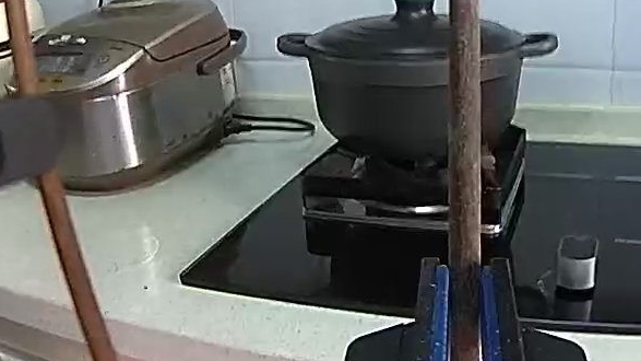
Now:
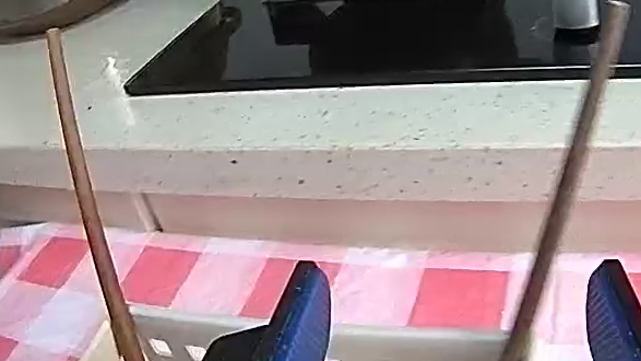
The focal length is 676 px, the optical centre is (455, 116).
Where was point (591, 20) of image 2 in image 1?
[588, 282]
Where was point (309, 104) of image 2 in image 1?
[351, 327]
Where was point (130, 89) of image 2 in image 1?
[186, 278]
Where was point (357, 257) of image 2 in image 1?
out of view
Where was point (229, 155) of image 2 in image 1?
out of view
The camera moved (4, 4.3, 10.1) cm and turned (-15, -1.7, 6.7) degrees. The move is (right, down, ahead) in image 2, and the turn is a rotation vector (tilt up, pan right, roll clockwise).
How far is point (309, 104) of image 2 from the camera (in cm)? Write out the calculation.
In image 1: (351, 327)
Lens distortion: too large to triangulate
Estimated depth ≈ 43.5 cm
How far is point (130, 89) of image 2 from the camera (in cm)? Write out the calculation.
In image 1: (186, 278)
Lens distortion: too large to triangulate
Estimated depth ≈ 48.8 cm
